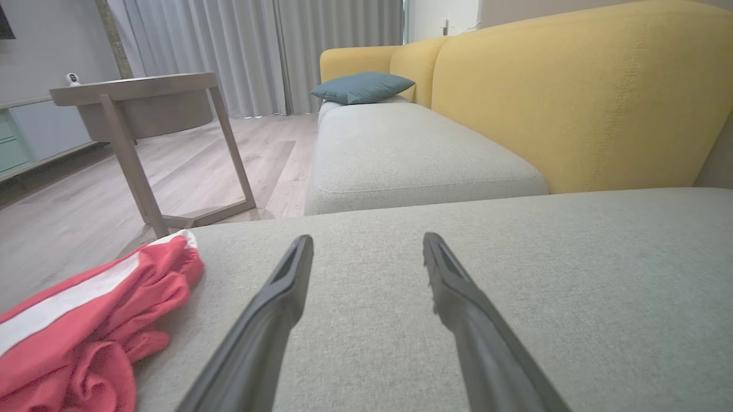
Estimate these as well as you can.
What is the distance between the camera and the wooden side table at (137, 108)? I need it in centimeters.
74.7 centimeters
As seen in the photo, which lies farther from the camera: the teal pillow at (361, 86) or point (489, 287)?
the teal pillow at (361, 86)
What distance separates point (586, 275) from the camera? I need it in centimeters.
26.7 centimeters
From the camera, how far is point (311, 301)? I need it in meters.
0.263 meters
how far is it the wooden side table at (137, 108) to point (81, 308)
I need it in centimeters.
77.0 centimeters
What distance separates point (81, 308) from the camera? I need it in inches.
8.3 inches
